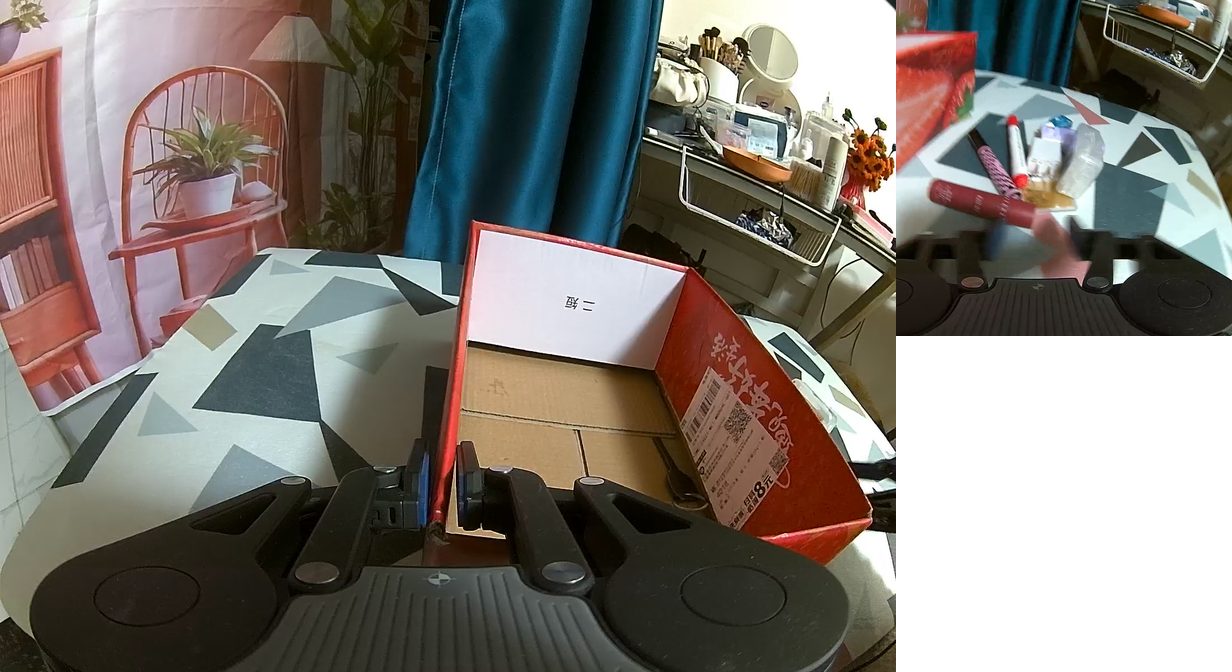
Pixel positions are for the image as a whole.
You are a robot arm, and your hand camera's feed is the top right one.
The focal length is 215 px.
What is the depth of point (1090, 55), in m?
0.86
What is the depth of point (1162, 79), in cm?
88.3
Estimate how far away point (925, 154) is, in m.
0.25
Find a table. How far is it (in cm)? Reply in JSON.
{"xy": [1145, 199], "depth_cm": 24.9}
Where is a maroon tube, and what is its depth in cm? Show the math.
Position in the image: (983, 200)
Opposite edges: (977, 216), (984, 191)
Apparent span = sqrt((984 - 977)**2 + (216 - 191)**2) = 26 px
Physical span ~ 2.4 cm
Depth = focal length * physical span / apparent span = 215 * 2.4 / 26 = 19.8 cm
